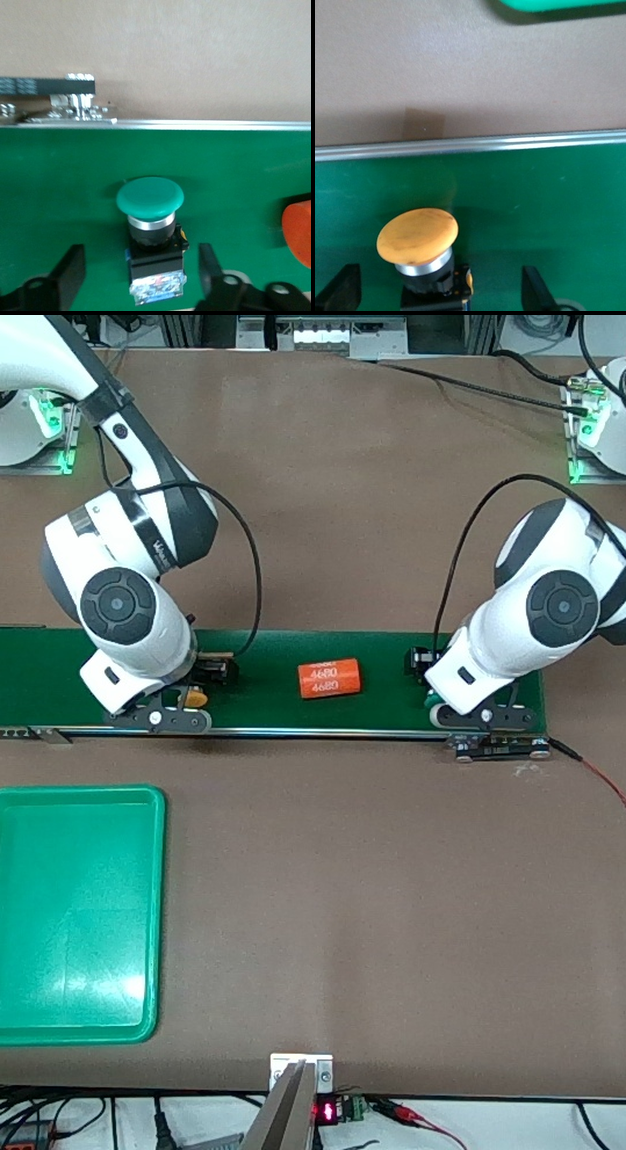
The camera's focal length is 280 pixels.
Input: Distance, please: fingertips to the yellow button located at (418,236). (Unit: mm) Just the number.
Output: 39
